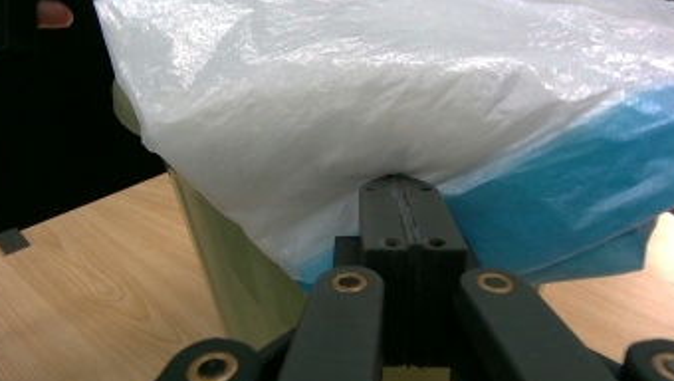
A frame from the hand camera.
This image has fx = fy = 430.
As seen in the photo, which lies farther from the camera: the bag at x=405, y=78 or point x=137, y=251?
point x=137, y=251
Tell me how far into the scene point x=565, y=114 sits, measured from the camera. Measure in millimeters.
roughly 92 millimeters
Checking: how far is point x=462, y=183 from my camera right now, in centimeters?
roughly 9.9 centimeters
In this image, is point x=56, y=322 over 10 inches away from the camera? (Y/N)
Y
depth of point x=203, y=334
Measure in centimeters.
roughly 31.4 centimeters
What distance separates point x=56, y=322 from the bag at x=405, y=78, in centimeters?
roughly 35.0 centimeters
